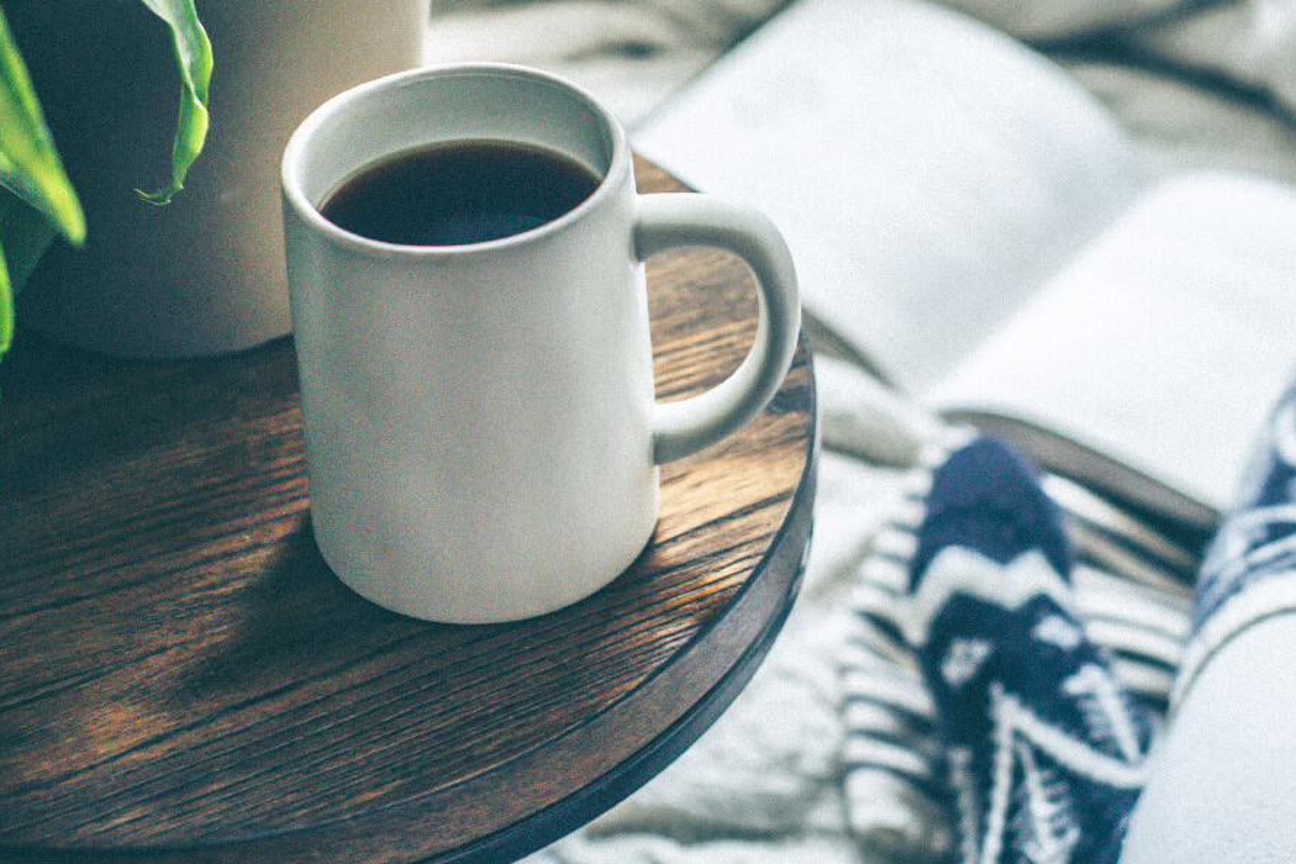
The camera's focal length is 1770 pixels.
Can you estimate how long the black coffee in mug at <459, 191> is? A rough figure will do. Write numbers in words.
sixty-six millimetres

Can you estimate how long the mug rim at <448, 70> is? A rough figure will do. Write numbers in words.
seventy-six millimetres

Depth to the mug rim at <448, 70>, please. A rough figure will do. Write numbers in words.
four hundred twenty millimetres

